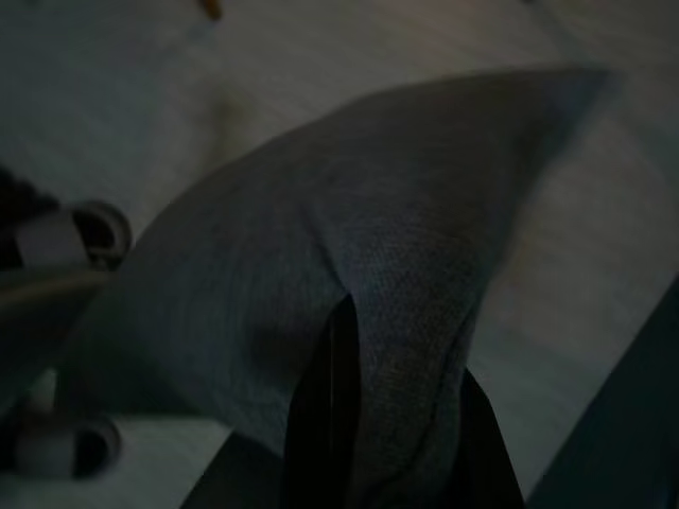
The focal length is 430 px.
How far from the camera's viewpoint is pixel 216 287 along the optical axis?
0.444 feet

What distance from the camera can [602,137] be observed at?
578mm

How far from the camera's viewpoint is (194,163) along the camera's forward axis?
0.67 m

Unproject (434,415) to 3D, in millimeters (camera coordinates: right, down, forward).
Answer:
(16, 26, 68)

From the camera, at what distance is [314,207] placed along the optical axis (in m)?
0.12

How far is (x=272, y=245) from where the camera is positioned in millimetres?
126

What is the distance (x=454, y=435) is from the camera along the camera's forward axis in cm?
6.8

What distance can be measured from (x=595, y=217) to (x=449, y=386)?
0.60 meters

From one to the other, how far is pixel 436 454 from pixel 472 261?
0.121 feet

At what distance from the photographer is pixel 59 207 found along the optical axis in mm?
714

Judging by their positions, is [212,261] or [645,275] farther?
[645,275]

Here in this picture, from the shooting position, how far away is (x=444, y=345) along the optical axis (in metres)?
0.07

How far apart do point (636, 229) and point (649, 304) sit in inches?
3.84

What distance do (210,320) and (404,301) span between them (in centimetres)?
7.7

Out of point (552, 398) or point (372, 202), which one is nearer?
point (372, 202)

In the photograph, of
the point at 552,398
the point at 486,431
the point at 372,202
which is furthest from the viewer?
the point at 552,398

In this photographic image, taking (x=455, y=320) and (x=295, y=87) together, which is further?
(x=295, y=87)

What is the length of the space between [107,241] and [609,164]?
29.02 inches

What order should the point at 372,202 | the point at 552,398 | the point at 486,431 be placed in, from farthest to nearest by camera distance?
the point at 552,398
the point at 372,202
the point at 486,431

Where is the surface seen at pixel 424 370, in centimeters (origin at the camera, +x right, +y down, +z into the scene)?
(1.5, 2.0, 7.0)

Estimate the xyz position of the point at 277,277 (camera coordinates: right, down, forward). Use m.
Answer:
(-0.016, 0.008, 0.121)

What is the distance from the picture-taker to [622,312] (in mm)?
542

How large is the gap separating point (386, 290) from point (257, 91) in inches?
24.85
